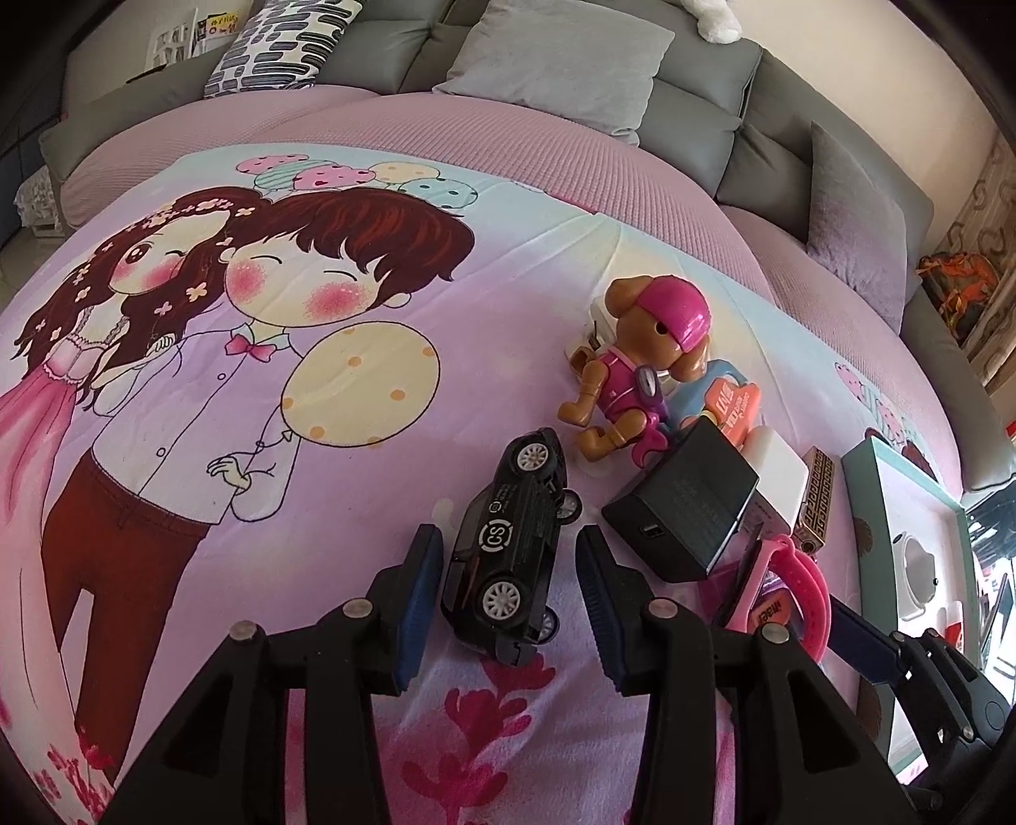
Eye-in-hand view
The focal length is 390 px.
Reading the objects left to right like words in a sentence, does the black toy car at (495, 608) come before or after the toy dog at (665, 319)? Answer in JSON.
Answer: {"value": "before"}
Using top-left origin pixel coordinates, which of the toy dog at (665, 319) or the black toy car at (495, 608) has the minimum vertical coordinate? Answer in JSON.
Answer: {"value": "the toy dog"}
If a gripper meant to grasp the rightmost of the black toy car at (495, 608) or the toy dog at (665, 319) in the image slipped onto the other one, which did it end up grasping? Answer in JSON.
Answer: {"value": "the black toy car"}
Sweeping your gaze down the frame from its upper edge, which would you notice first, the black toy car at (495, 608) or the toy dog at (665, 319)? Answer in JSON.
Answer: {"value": "the toy dog"}
